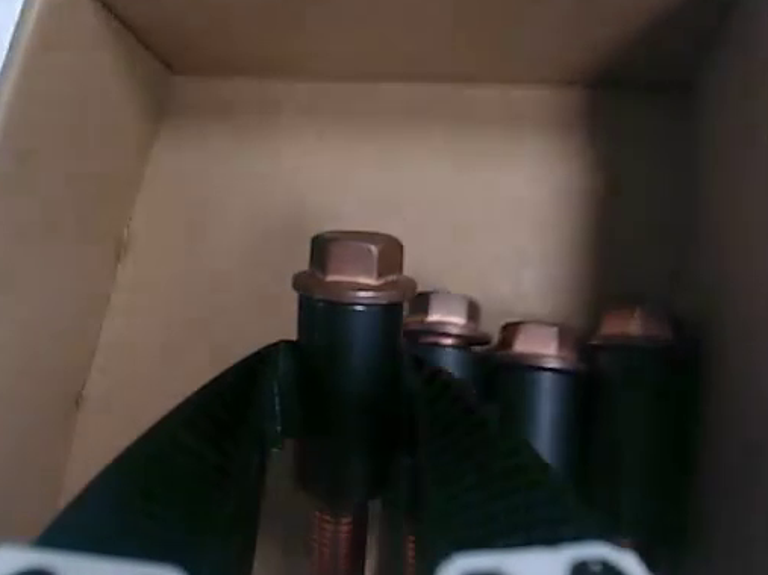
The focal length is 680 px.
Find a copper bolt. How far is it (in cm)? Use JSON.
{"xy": [356, 265], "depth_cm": 12.6}
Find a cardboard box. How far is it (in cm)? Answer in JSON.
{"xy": [564, 109], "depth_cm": 17.0}
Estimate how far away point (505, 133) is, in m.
0.172
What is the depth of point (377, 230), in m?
0.173
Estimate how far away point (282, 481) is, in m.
0.157
